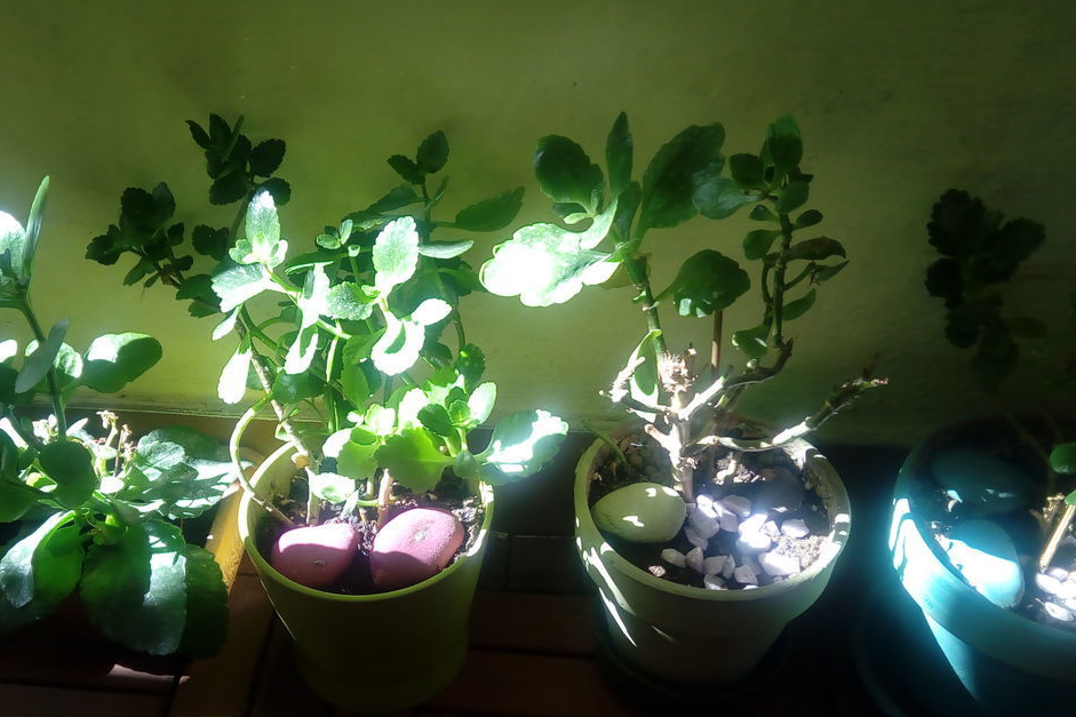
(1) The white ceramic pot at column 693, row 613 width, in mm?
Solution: 149 mm.
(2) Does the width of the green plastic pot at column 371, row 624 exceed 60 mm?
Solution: Yep.
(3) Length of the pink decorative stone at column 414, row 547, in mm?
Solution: 54 mm.
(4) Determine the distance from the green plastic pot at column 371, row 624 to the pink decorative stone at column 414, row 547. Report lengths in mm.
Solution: 49 mm.
